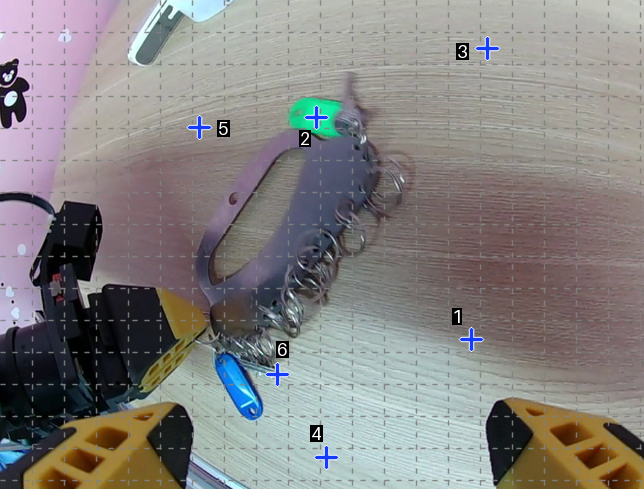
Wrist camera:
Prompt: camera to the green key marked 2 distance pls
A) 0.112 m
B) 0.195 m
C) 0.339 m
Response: B)

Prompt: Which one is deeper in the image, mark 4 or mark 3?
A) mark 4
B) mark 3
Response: A)

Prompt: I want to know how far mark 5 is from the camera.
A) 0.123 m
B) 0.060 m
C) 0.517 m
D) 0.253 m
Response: D)

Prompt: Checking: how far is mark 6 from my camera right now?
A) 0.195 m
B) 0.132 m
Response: A)

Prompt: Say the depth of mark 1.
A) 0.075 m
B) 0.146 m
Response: B)

